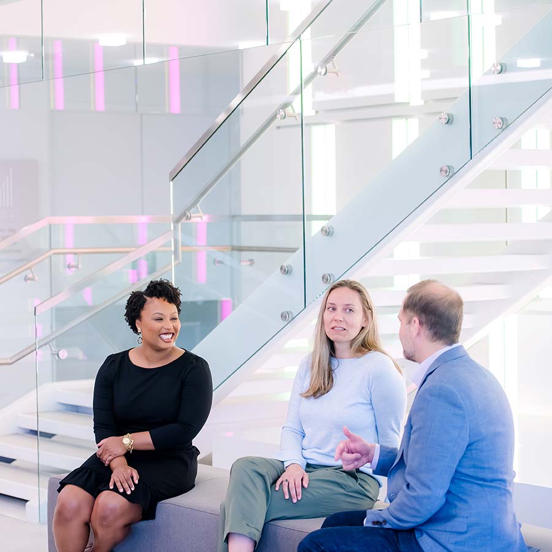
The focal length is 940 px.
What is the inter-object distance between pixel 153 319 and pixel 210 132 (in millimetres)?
1470

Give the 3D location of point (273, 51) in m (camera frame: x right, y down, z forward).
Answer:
(-0.02, -1.54, 6.45)

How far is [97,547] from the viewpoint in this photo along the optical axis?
3.35m

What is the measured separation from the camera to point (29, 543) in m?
4.18

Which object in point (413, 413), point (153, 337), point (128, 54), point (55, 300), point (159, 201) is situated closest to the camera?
point (413, 413)

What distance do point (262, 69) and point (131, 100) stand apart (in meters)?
3.93

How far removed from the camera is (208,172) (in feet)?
16.0

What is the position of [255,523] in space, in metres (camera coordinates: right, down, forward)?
(-0.06, 0.78, 2.97)

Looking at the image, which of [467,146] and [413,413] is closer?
[413,413]

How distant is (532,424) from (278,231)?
237cm

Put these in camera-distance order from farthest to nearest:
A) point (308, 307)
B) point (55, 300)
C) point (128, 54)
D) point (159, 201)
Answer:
point (159, 201) > point (128, 54) > point (55, 300) > point (308, 307)

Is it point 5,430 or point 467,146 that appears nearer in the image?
point 467,146

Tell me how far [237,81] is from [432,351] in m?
6.42

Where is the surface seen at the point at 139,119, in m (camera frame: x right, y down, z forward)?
(-1.24, -1.42, 8.55)

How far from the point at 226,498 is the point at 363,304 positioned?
0.81 metres

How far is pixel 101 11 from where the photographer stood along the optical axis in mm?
5992

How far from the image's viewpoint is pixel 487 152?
3.90 meters

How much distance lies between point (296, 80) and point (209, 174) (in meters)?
0.74

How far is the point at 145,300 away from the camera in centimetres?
376

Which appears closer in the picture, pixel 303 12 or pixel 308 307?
pixel 308 307

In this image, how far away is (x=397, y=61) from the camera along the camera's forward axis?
14.0 ft

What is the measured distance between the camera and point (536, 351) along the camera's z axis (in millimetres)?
6281

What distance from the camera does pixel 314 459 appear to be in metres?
3.20
